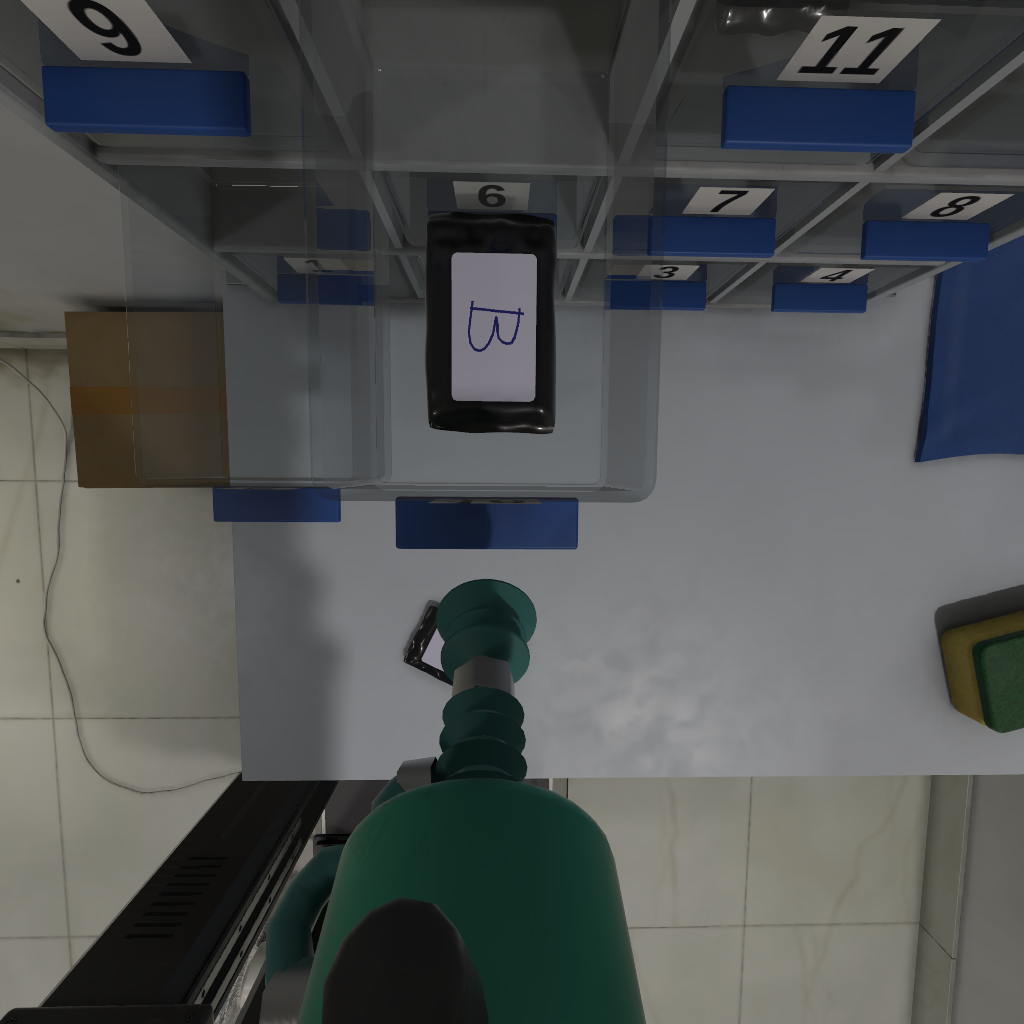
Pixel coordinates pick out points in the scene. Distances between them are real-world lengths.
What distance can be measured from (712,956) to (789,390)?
1682 millimetres

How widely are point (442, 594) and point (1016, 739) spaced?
0.442m

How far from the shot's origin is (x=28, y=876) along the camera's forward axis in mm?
1275

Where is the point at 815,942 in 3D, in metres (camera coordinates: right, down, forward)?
(0.834, 1.184, 1.349)

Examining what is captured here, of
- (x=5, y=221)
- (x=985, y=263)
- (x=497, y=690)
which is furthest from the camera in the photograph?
(x=5, y=221)

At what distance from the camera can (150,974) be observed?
407mm

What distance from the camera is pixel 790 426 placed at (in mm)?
343

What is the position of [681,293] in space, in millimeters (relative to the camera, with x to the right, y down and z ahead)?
(100, -129, 289)

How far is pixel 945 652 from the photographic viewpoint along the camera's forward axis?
35.6 cm

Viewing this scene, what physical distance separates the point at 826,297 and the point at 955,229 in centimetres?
7.4

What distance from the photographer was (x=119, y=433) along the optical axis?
34.10 inches

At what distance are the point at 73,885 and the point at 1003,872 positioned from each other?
2.294m

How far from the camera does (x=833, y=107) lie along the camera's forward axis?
143 millimetres

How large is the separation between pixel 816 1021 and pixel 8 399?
8.753ft

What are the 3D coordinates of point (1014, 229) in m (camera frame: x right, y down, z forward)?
(0.232, -0.130, 0.226)

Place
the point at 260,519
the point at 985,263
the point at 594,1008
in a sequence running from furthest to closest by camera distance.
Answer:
the point at 985,263, the point at 260,519, the point at 594,1008

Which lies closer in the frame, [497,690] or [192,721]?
[497,690]

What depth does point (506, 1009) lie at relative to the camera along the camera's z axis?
45 millimetres

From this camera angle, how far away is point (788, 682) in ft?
1.179

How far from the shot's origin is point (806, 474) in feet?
1.137

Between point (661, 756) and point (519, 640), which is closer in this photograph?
point (519, 640)

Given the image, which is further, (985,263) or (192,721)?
(192,721)

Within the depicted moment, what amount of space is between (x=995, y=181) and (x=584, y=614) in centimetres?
29.0
